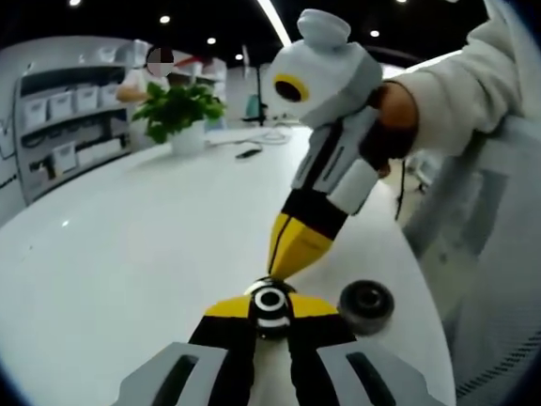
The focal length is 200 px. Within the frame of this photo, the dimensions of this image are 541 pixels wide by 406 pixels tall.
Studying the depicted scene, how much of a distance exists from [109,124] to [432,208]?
126.21 inches

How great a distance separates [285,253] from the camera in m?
0.128

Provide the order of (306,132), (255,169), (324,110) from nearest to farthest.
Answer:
(324,110) → (255,169) → (306,132)

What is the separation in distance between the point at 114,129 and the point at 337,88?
3125mm

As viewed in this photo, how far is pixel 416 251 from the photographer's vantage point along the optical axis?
0.645ft

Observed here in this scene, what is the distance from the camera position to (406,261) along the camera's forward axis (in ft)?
0.550

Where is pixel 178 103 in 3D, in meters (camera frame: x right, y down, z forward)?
(-0.320, -0.349, 0.586)

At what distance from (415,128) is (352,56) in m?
0.074

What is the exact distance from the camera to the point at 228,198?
323 millimetres

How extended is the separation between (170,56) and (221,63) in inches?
61.59

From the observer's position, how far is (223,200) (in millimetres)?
317

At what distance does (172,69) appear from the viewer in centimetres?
239.6

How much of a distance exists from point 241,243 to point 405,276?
174 millimetres

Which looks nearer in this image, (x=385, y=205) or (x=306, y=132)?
(x=385, y=205)

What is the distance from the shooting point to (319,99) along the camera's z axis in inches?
4.90

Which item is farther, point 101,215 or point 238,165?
point 238,165

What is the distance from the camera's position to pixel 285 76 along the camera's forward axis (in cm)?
12.2

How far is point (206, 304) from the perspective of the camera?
0.138 meters

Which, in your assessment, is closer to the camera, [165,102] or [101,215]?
[101,215]

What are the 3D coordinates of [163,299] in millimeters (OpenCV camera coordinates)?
(-90, 82, 138)

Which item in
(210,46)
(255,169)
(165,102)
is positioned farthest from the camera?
(210,46)

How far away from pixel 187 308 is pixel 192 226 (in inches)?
5.22

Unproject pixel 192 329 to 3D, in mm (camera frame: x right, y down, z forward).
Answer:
(-56, 92, 116)
